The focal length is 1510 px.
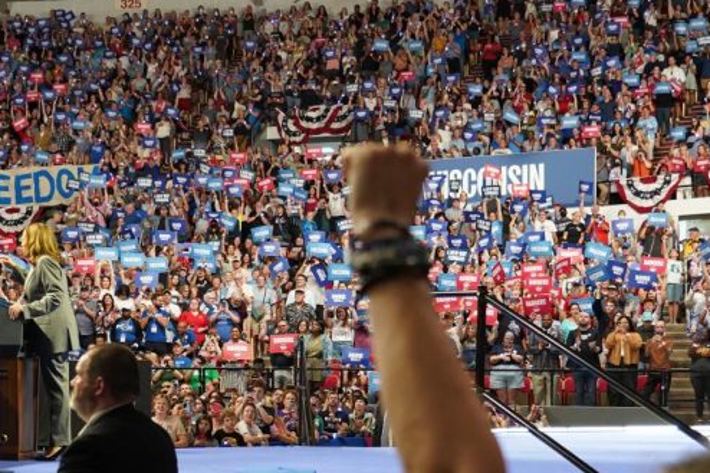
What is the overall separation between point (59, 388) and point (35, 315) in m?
0.77

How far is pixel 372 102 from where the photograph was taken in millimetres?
31666

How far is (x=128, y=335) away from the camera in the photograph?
21.1m

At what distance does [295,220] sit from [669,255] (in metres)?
7.29

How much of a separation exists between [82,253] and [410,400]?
2526cm

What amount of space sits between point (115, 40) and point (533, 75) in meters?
10.2

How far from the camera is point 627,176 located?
1033 inches

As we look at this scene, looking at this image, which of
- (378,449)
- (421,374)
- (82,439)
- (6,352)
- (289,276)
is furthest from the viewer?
(289,276)

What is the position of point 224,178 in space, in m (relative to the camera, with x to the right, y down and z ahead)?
(-2.47, -1.09, 28.75)

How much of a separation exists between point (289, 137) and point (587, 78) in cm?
618

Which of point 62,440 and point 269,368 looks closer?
point 62,440

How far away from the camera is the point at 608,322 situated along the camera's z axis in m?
19.7

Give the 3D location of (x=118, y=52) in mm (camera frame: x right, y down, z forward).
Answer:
(-5448, -4233, 34915)

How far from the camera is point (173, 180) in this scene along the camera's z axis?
2998cm

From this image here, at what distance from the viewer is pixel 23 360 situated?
912 centimetres

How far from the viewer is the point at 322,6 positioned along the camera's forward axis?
35279 millimetres

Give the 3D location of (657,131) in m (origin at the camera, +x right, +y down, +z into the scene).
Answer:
(5.39, -1.85, 27.83)

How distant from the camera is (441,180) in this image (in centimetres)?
2734

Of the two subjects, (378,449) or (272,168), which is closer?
(378,449)

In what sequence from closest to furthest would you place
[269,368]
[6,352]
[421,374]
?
[421,374]
[6,352]
[269,368]

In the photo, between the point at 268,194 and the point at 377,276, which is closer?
the point at 377,276

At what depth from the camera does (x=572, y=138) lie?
2792cm

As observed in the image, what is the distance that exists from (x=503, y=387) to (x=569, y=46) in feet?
52.5
